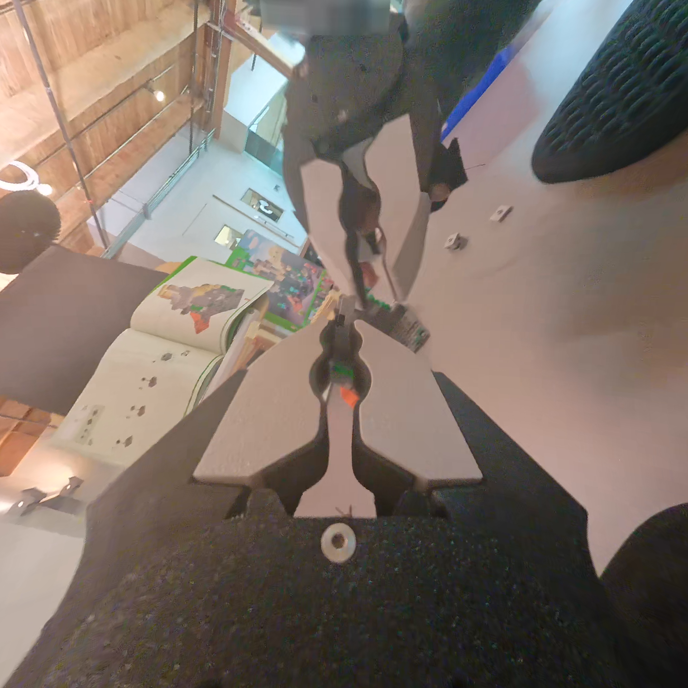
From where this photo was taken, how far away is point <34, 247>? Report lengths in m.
1.385m
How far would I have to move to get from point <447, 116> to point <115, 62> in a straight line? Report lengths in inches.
189.2in
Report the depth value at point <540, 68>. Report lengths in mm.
365mm
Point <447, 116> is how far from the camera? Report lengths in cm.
21.2cm
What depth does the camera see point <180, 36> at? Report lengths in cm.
365.4cm
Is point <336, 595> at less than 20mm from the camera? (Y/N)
N
